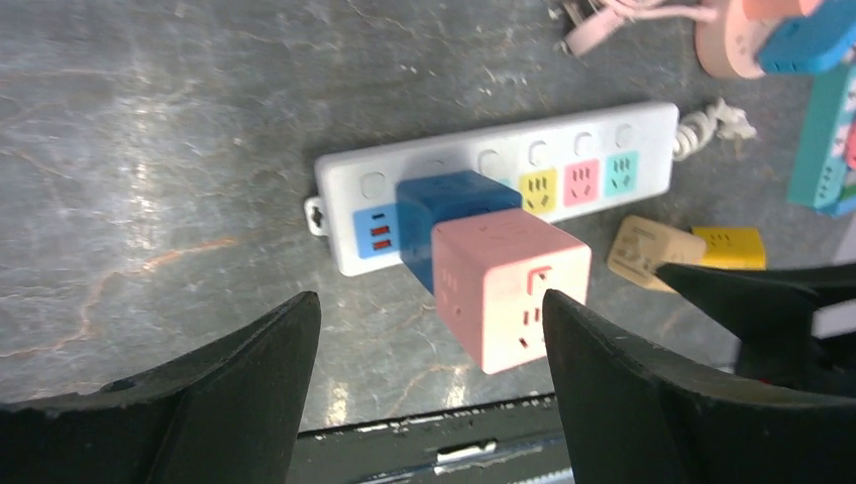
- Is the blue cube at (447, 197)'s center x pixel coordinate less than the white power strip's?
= yes
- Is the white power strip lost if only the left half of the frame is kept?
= yes
